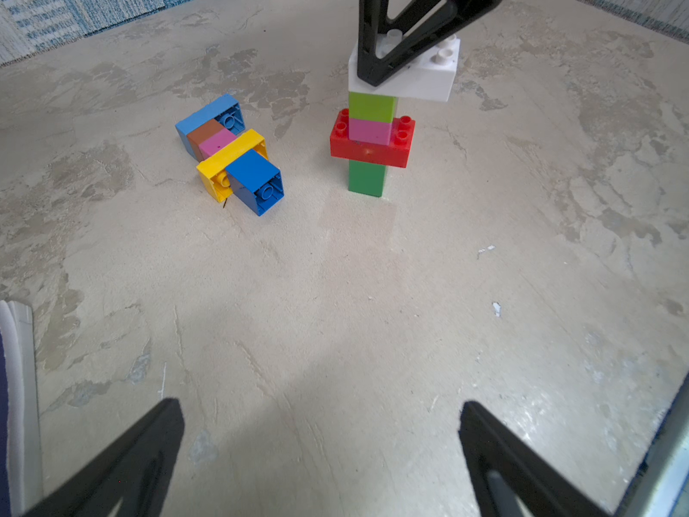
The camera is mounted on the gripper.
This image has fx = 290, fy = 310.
Query: What lateral offset separates the upright lego tower at 367,144 from the gripper's fingertips? I need it in centimetres.
Result: 3.3 centimetres to the right.
Query: How far in the gripper's pointing direction does the upright lego tower at 367,144 lie beyond the fingertips? I need it in centimetres.
Result: Approx. 17.1 centimetres.
Query: What vertical offset, in the gripper frame, lies between the upright lego tower at 367,144 and the gripper's approach axis? I need it in centimetres.
Result: 5.6 centimetres up.
